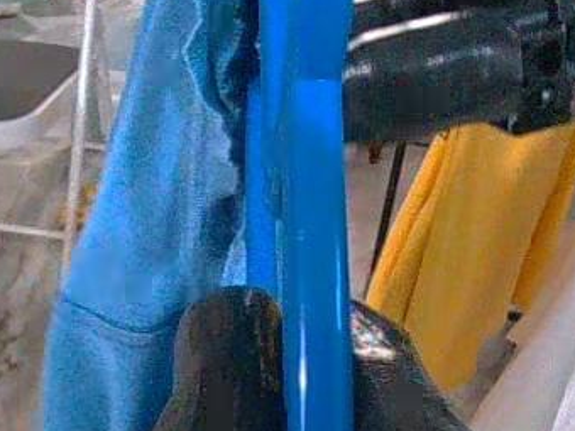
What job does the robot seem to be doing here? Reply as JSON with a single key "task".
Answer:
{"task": "handling clothes with a plastic hanger"}
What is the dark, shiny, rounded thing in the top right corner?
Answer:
Part of a black mechanical arm
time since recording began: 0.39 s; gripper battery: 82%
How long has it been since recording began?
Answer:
It has been 0.39 s since recording began.
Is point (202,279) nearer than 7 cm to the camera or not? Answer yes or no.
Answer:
no
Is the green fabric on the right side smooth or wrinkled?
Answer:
The fabric on the right is yellow rather than green, and it hangs in soft folds.
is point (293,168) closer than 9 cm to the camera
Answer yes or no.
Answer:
yes
